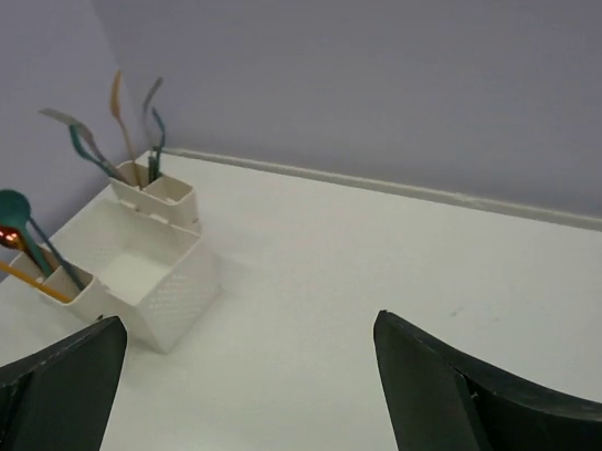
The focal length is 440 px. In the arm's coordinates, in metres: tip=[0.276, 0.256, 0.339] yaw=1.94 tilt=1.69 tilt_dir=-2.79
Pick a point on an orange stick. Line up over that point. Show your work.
Orange stick: at (22, 275)
Spot straight below the gripper: below the image
Offset right in the image ≈ -0.293 m
Offset up in the image ≈ 0.241 m
Image right, in the arm's axes = (cos(yaw), sin(yaw)) = (cos(1.94), sin(1.94)) = (-0.361, 0.933)
Image up, in the arm's axes = (-sin(yaw), cos(yaw)) = (-0.933, -0.361)
Move = offset right · image right + offset up · image up = -0.293 · (-0.361, 0.933) + 0.241 · (-0.933, -0.361) = (-0.119, -0.360) m
New position = tip + move = (0.276, 0.256) + (-0.119, -0.360) = (0.157, -0.104) m
Distance to move = √((-0.119)² + (-0.360)²) = 0.379 m
Lined up before moving (within 0.02 m)? 0.379 ≥ 0.02, so no
